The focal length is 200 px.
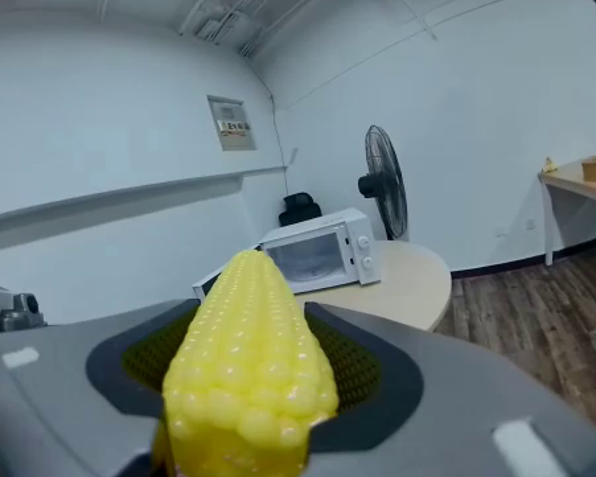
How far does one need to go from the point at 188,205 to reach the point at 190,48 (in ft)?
5.065

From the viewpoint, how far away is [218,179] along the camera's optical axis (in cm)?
153.8

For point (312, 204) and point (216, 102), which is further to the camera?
point (312, 204)

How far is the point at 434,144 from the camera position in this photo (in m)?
1.422

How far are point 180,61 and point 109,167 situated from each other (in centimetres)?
117.9

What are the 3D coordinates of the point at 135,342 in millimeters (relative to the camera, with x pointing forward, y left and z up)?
(57, 58, -42)

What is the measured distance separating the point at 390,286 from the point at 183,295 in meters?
1.245

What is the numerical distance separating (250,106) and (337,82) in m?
0.912

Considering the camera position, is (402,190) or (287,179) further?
(287,179)

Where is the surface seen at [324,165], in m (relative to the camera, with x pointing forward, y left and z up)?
(1.976, -0.287, 0.734)

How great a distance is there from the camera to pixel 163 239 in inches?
44.85

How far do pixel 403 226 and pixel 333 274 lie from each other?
0.922 meters

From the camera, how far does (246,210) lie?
175.7 centimetres

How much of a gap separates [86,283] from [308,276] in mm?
1204

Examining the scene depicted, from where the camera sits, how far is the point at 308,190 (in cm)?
215.4

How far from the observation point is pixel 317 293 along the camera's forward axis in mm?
800

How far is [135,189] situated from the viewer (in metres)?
0.931

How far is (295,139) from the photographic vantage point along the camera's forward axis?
2032 mm

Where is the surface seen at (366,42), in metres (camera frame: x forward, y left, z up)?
(1.307, -0.729, 1.712)

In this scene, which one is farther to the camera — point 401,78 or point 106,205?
point 401,78

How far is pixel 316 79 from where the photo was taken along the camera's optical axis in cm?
167.7
